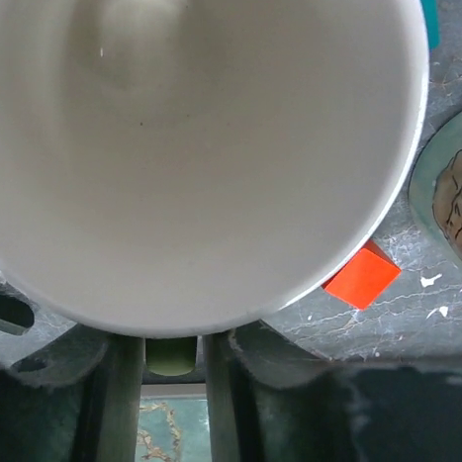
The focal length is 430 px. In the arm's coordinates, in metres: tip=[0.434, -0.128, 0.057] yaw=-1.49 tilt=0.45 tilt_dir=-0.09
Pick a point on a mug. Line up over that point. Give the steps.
Mug: at (169, 130)
Where the gripper would land: (172, 279)
Offset right in the picture ≈ 0.000 m
Offset up in the picture ≈ 0.050 m
Picture right, in the arm's axes = (cos(yaw), sin(yaw)) = (cos(-1.49), sin(-1.49)) = (0.081, -0.997)
Picture up, in the arm's axes = (-sin(yaw), cos(yaw)) = (0.997, 0.081)
Move = offset right · picture right + offset up · picture up = 0.000 · (0.081, -0.997) + 0.050 · (0.997, 0.081) = (0.050, 0.004) m
Target = tip + move = (0.434, -0.128) + (0.050, 0.004) = (0.484, -0.124) m
Distance to move = √(0.050² + 0.004²) = 0.050 m
Lined up before moving (within 0.02 m)? 0.050 ≥ 0.02, so no
